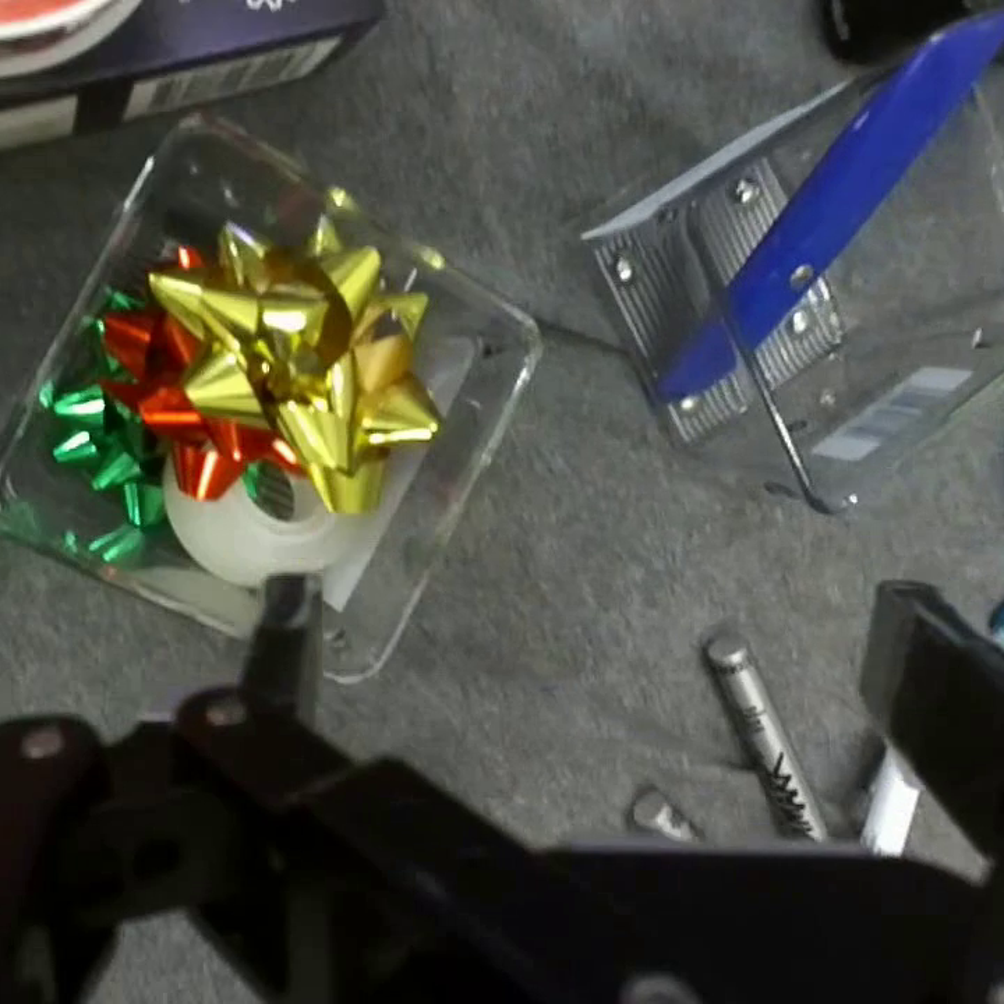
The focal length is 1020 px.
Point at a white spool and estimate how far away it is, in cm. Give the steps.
Position in the image: (248, 545)
Opposite edges: (173, 527), (368, 537)
Span in pixels = sqrt((368 - 173)^2 + (537 - 527)^2) = 195 px
True span ≈ 5.1 cm
Depth = focal length * true span / span in pixels = 1020 * 5.1 / 195 = 26.7 cm
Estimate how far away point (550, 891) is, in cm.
7.9
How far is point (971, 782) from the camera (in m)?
0.132
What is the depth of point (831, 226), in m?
0.298
